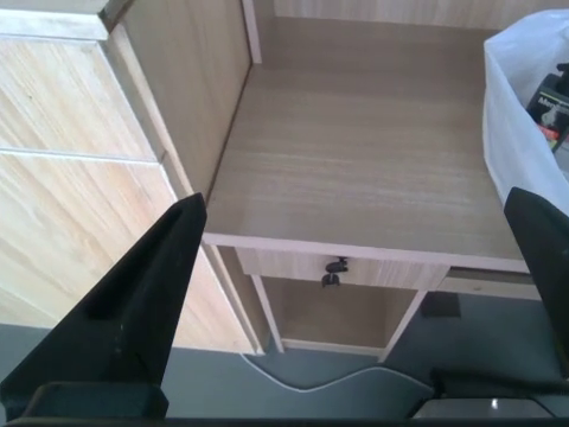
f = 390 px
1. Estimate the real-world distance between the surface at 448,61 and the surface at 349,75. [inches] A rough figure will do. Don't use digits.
Seven inches
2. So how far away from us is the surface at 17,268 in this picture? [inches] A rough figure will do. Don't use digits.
Twenty-eight inches
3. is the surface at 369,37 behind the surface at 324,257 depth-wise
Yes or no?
Yes
